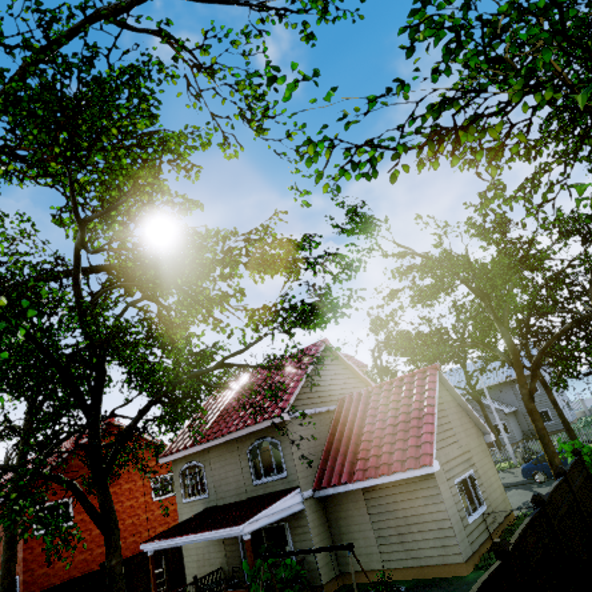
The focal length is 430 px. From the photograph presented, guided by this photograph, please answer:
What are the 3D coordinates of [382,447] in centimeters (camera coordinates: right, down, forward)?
(329, 570, 1635)

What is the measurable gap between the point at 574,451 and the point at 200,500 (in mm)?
15529

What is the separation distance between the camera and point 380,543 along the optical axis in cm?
1556

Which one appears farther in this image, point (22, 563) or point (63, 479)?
point (22, 563)

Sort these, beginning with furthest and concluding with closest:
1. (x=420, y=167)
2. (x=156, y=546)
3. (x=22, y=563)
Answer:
(x=22, y=563) → (x=156, y=546) → (x=420, y=167)

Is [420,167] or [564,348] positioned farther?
[564,348]

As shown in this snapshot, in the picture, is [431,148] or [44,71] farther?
[44,71]

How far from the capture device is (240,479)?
1883cm

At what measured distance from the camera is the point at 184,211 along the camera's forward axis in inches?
389

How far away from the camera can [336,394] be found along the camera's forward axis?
20.9m

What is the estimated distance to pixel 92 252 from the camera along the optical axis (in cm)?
971

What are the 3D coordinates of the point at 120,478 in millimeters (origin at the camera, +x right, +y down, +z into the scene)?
(-11049, 11489, 27937)

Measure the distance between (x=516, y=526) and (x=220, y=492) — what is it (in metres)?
12.1

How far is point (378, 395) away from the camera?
19.0 meters

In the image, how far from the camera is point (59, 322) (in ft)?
62.1

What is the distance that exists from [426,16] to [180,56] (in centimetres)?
603

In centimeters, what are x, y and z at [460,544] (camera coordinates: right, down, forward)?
(532, 797, 1396)

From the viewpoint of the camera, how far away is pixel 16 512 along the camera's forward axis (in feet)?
26.1

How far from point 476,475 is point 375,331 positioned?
16.5 meters

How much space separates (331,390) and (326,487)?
15.3 feet

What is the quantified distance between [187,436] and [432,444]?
41.0 ft

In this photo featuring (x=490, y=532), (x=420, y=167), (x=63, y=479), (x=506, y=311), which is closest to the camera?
(x=420, y=167)

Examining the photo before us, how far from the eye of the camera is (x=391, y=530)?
15364 mm
